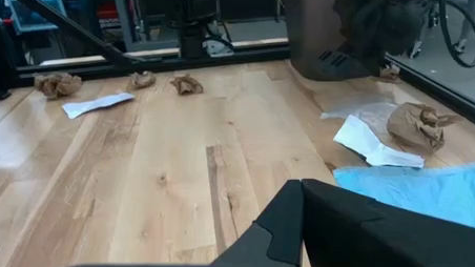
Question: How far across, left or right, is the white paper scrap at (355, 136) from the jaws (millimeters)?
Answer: Right: 97 millimeters.

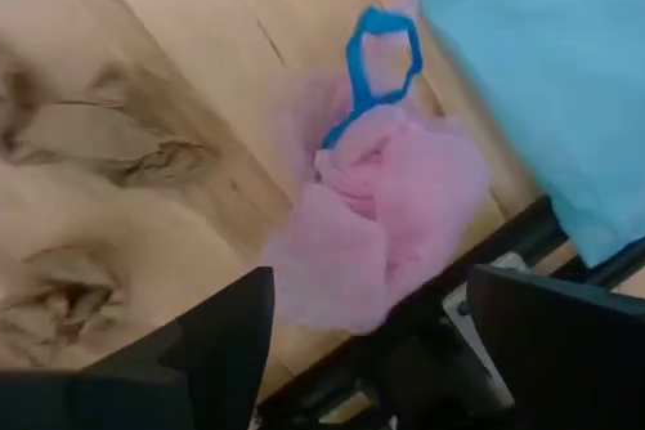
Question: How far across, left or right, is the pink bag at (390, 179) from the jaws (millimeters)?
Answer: Right: 17 millimeters.

